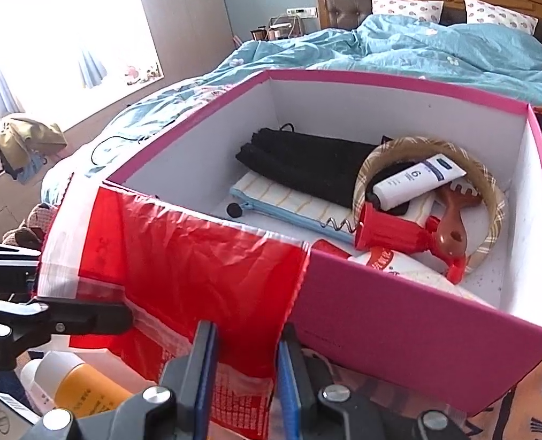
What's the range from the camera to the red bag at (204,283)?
0.122 meters

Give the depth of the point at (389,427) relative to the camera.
0.064 meters

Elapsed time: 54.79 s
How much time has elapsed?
54.79 seconds

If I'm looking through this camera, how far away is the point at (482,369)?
0.117 meters

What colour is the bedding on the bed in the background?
The bedding is light blue.

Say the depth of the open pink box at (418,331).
0.128 meters

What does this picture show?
A gripper holds a shiny red plastic packet beside an open pink and white box of assorted items, with a bed in the background.

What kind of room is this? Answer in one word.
Bedroom

